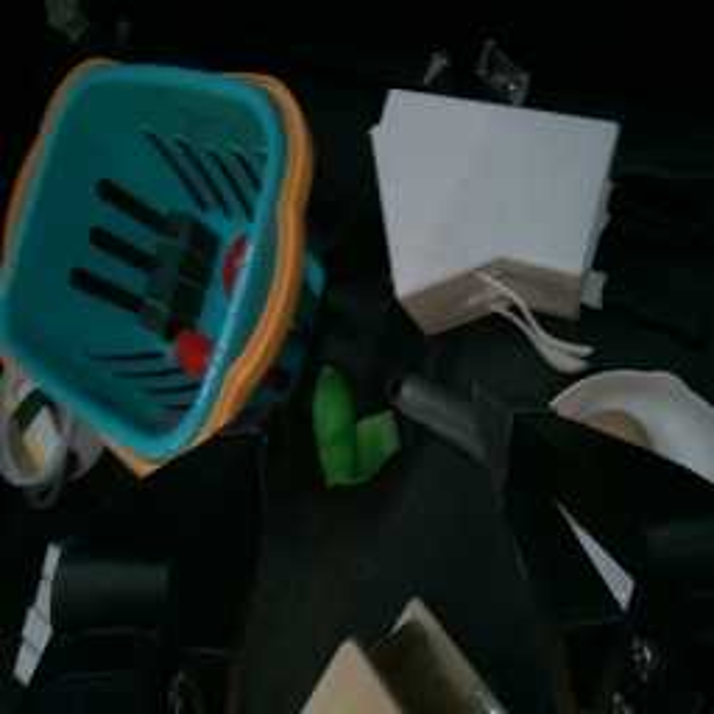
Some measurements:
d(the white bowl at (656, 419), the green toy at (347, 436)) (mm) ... 194
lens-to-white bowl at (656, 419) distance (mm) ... 246
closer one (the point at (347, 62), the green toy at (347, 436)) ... green toy at (347, 436)
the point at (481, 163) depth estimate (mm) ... 258
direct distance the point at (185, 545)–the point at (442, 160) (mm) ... 240
